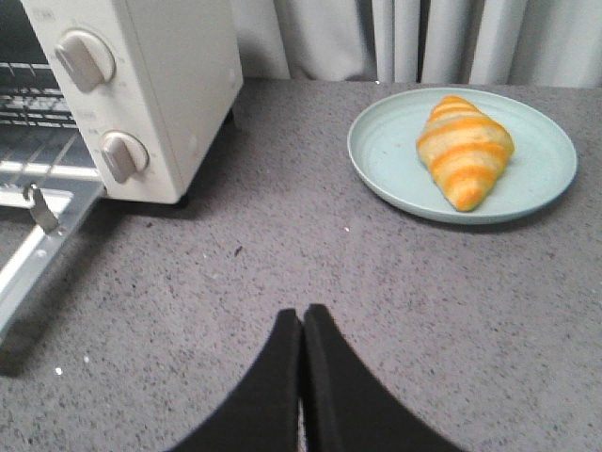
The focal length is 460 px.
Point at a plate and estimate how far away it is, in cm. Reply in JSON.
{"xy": [540, 171], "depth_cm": 42.6}
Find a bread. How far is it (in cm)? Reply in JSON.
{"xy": [465, 148], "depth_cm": 40.0}
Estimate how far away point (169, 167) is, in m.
0.37
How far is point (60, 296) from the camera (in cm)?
36.0
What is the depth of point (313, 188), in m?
0.44
